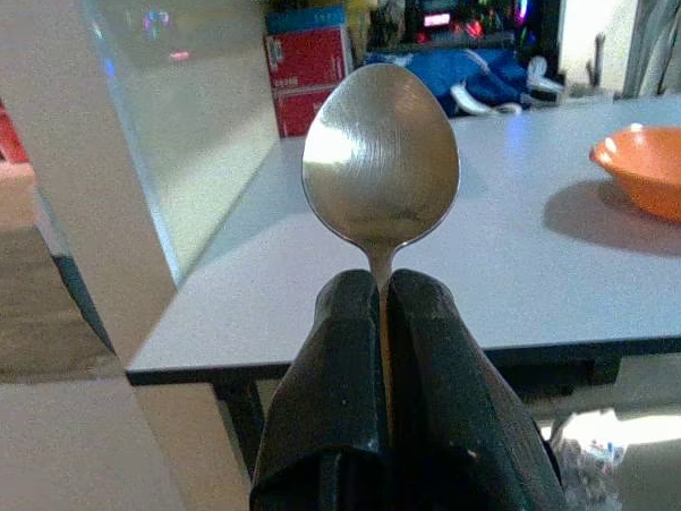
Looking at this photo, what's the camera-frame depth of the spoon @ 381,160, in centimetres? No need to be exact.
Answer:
Somewhere near 12 cm.
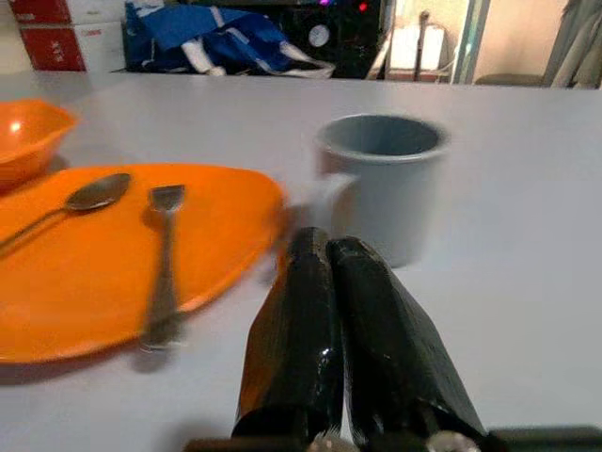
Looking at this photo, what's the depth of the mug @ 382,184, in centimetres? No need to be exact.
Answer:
Somewhere near 21 cm.
